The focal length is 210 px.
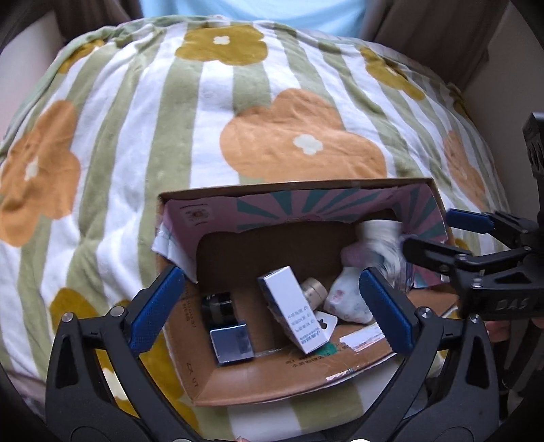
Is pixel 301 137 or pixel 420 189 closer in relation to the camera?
pixel 420 189

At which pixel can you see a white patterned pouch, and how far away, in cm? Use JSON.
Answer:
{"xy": [348, 299], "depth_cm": 21.8}

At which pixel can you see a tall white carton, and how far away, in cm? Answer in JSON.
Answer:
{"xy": [293, 312], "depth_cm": 17.9}

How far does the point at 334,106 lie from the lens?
375 millimetres

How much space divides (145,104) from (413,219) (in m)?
0.487

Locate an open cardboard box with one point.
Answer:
(272, 380)

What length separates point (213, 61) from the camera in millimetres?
358

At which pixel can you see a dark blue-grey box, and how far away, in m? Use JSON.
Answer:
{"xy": [231, 342], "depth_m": 0.188}

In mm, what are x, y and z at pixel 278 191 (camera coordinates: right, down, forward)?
(6, -23, 183)

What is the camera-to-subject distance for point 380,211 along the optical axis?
286 mm

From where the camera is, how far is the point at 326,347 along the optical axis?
188 mm

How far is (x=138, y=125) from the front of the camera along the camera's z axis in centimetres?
26.2

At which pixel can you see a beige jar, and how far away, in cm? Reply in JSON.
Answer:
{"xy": [314, 289], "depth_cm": 22.5}

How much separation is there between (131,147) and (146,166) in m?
0.048

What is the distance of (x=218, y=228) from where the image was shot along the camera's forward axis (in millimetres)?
233

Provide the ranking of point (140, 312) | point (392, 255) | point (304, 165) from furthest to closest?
point (304, 165) > point (392, 255) > point (140, 312)

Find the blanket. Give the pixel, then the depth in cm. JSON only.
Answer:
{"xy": [237, 119], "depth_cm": 31.1}

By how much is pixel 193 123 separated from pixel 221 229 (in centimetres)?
18.4

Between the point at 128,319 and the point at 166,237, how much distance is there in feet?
0.338

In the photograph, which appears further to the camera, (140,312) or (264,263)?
(264,263)

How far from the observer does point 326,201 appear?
215 mm

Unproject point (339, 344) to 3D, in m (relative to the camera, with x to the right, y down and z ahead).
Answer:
(0.074, 0.138, 0.187)

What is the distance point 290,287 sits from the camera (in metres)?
0.186
